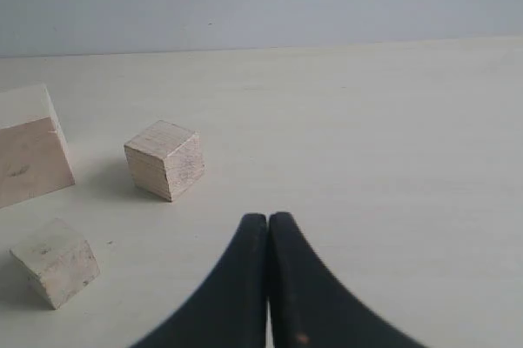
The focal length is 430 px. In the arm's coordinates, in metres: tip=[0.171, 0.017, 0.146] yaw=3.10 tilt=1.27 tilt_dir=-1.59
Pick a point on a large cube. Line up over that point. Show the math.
Large cube: at (26, 163)
Going straight down, the gripper lands: below the image
Offset right in the image ≈ -0.228 m
Offset up in the image ≈ 0.222 m
Image right, in the arm's axes = (cos(yaw), sin(yaw)) = (cos(3.10), sin(3.10)) = (-0.999, 0.042)
Image up, in the arm's axes = (-sin(yaw), cos(yaw)) = (-0.042, -0.999)
Move = offset right * image right + offset up * image up = -0.228 * (-0.999, 0.042) + 0.222 * (-0.042, -0.999) = (0.218, -0.231) m
Target = tip + move = (0.171, 0.017) + (0.218, -0.231) = (0.389, -0.214) m
Distance to move = sqrt(0.218^2 + (-0.231)^2) = 0.318 m
Lined up before the move (within 0.02 m)? 0.318 >= 0.02, so no
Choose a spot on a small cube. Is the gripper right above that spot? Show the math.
Small cube: at (56, 256)
Going straight down, the gripper lands: below the image
Offset right in the image ≈ -0.155 m
Offset up in the image ≈ 0.111 m
Image right, in the arm's axes = (cos(yaw), sin(yaw)) = (cos(3.10), sin(3.10)) = (-0.999, 0.042)
Image up, in the arm's axes = (-sin(yaw), cos(yaw)) = (-0.042, -0.999)
Move = offset right * image right + offset up * image up = -0.155 * (-0.999, 0.042) + 0.111 * (-0.042, -0.999) = (0.150, -0.117) m
Target = tip + move = (0.171, 0.017) + (0.150, -0.117) = (0.321, -0.100) m
Distance to move = sqrt(0.150^2 + (-0.117)^2) = 0.190 m
Lined up (within 0.02 m)? 0.190 >= 0.02, so no
